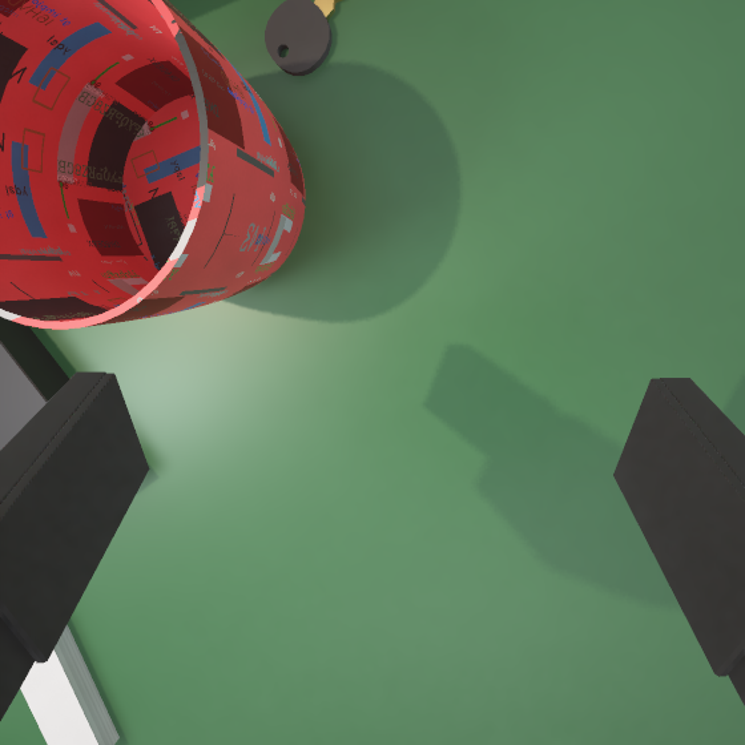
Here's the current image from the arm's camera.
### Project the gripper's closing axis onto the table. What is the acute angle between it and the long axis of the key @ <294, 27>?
~33°

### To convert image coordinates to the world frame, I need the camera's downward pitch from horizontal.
~75°

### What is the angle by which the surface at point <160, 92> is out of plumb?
~8°

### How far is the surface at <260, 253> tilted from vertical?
~4°

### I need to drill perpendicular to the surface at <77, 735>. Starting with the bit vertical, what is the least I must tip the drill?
~0°

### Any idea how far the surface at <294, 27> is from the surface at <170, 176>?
~6.5 centimeters

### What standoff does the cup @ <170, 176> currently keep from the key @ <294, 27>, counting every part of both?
~1.4 centimeters

